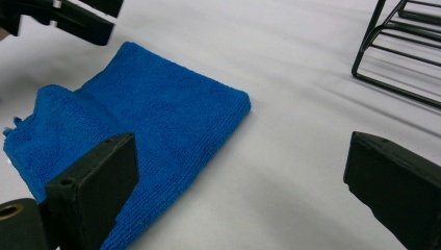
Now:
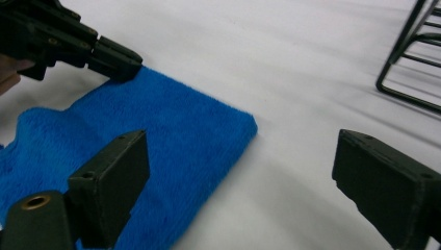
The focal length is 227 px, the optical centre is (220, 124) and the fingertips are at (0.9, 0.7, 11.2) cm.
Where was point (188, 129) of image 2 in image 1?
[191, 105]
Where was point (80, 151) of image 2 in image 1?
[97, 120]
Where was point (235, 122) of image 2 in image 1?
[233, 98]
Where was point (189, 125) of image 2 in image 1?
[192, 102]
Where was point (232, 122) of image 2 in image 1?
[230, 98]
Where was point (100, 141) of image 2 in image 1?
[111, 115]
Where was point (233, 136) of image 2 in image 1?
[231, 110]
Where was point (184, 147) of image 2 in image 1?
[188, 119]
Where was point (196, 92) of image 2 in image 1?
[197, 74]
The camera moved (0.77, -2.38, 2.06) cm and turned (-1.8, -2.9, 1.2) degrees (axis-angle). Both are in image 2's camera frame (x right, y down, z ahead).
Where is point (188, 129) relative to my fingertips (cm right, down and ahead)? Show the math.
Same point in image 1: (191, 105)
Lens distortion: small
With the camera's turn undone = (191, 105) rotated by (1.8, 2.9, -1.2) degrees = (202, 98)
Disparity in y = 98 − 129 = -31 px
Pixels from centre = 98 − 124 = -26 px
Depth = (focal length × move down − pixels from centre × move ahead) / disparity = (227 × (-2.38) − (-26) × 2.06) / (-31) = (-540.26 − (-53.56)) / (-31) = -486.7 / (-31) = 15.7 cm
Right of the camera = (x − centre x) × depth / focal length = (188 − 220) × 15.7 / 227 = -2.2 cm
Down from the camera = (y − centre y) × depth / focal length = (129 − 124) × 15.7 / 227 = 0.3 cm
From the fingertips = (right, down, depth) − fingertips = (-2.2, 0.3, 15.7) − (0.9, 0.7, 11.2) = (-3.1, -0.4, 4.5) cm
Between the fingers? no
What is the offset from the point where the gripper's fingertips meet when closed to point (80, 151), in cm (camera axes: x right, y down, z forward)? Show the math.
Same point in image 1: (97, 120)
Lens distortion: small
With the camera's turn undone = (97, 120) rotated by (1.8, 2.9, -1.2) degrees = (111, 115)
Disparity in y = 115 − 151 = -36 px
Pixels from centre = 115 − 124 = -9 px
Depth = (focal length × move down − pixels from centre × move ahead) / disparity = (227 × (-2.38) − (-9) × 2.06) / (-36) = (-540.26 − (-18.54)) / (-36) = -521.72 / (-36) = 14.5 cm
Right of the camera = (x − centre x) × depth / focal length = (80 − 220) × 14.5 / 227 = -8.9 cm
Down from the camera = (y − centre y) × depth / focal length = (151 − 124) × 14.5 / 227 = 1.7 cm
From the fingertips = (right, down, depth) − fingertips = (-8.9, 1.7, 14.5) − (0.9, 0.7, 11.2) = (-9.8, 1.0, 3.3) cm
Between the fingers? no
